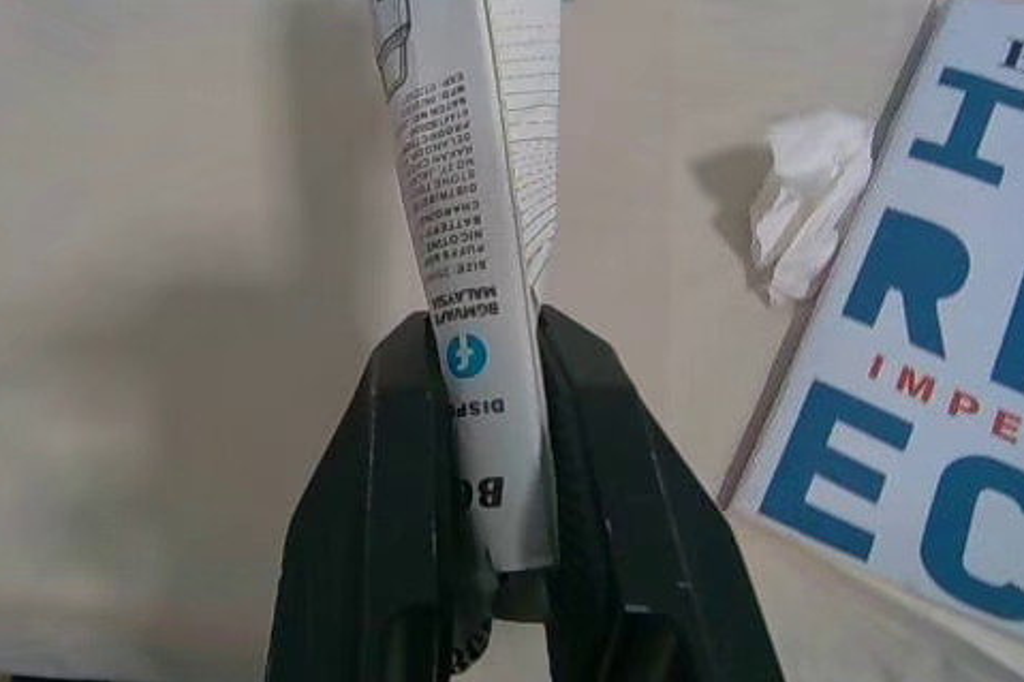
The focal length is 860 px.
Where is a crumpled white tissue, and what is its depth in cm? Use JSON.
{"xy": [811, 197], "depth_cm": 23.7}
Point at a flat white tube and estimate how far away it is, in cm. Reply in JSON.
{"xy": [464, 45], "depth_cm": 9.3}
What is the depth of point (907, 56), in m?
0.273
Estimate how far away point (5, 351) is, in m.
0.235
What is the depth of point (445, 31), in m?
0.094
